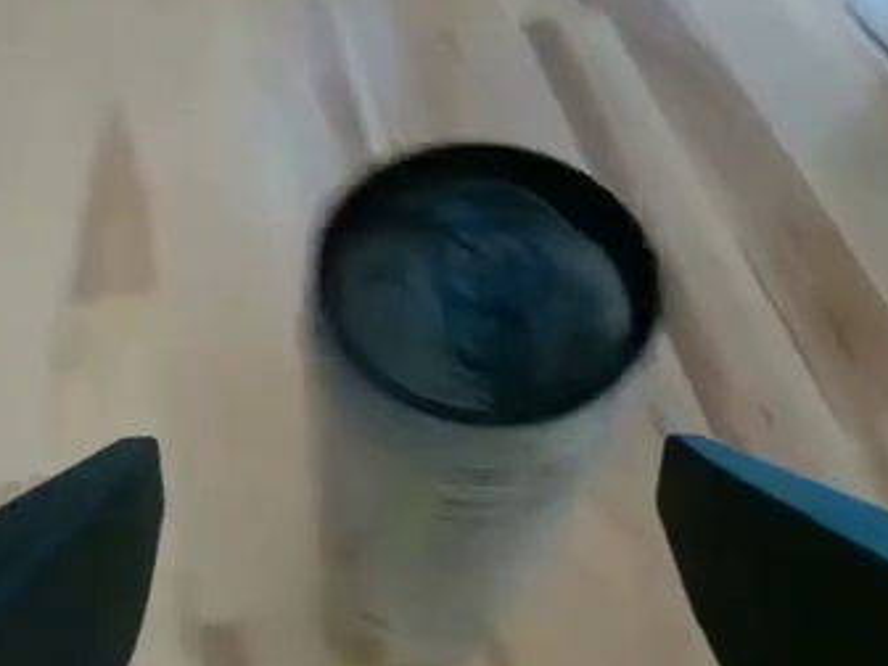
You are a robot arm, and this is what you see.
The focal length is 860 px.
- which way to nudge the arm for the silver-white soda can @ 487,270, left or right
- That's right.
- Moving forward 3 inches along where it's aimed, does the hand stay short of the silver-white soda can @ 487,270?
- no
